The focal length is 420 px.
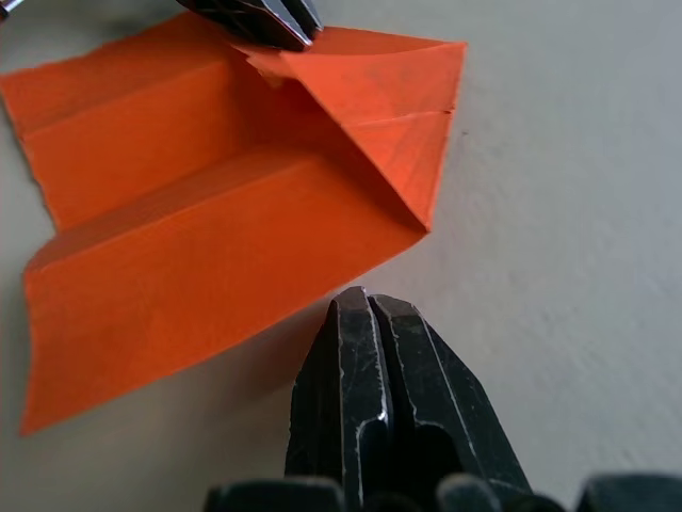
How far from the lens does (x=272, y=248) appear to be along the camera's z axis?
10.7 centimetres

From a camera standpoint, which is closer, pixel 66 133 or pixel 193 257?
pixel 193 257

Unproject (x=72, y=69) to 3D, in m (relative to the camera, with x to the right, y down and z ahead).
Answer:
(-0.105, -0.071, 0.161)

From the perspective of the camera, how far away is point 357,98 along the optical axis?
0.420ft

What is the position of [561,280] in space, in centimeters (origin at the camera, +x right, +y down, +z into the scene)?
(5.8, 0.7, 11.0)

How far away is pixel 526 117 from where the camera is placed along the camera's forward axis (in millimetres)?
131

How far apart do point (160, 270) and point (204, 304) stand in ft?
0.050

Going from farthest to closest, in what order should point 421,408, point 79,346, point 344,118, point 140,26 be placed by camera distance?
point 140,26, point 344,118, point 79,346, point 421,408

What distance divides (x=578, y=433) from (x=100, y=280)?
0.394ft

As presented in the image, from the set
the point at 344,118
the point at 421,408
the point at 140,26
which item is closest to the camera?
the point at 421,408

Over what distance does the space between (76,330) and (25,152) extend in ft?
0.273

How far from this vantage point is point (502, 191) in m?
0.121

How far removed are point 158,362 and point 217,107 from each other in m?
0.088

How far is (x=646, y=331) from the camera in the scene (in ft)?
0.336

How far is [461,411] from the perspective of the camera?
0.061m

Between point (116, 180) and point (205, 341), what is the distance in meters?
0.072

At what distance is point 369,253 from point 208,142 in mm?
71

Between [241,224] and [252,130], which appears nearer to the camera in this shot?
[241,224]

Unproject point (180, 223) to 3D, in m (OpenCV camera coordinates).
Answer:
(-0.042, -0.008, 0.109)

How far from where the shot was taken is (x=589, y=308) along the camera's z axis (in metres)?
0.106

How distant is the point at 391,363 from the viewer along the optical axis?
68 mm

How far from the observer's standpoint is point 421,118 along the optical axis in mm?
128

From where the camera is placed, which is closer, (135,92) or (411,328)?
(411,328)
